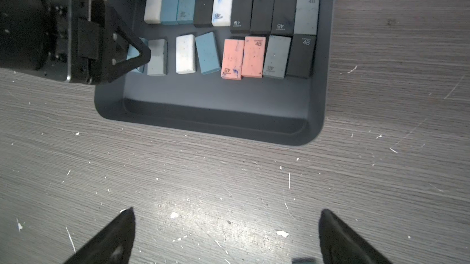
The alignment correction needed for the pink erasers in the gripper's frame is 2.4 cm to the right and 3.9 cm up.
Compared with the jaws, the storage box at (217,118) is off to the left.
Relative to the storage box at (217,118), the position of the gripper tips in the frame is lower.
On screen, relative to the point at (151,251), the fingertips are higher.
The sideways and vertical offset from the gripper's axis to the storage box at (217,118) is 1.9 cm to the left and 3.0 cm down.
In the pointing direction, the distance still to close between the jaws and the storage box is 15.1 cm.
